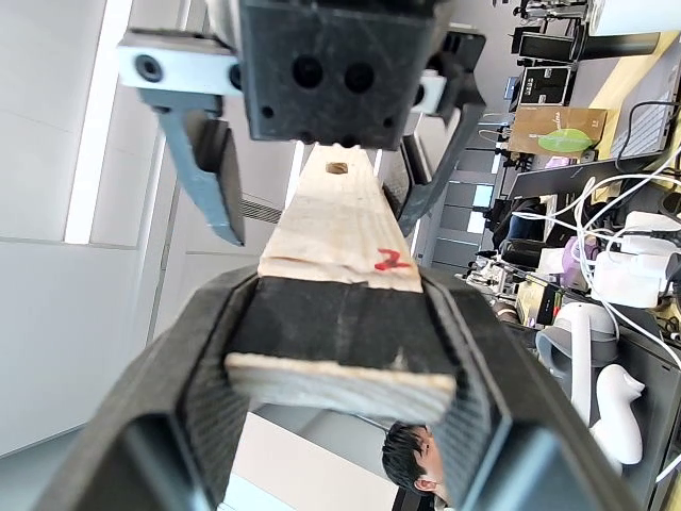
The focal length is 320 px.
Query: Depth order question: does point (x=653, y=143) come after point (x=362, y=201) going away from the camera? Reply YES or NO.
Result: YES.
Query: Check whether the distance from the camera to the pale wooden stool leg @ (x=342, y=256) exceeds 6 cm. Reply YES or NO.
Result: YES.
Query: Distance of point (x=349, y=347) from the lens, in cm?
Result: 6.2 cm from the camera.
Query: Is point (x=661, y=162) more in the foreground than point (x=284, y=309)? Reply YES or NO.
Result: NO.
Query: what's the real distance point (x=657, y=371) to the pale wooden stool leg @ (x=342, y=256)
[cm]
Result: Close to 58.0 cm.
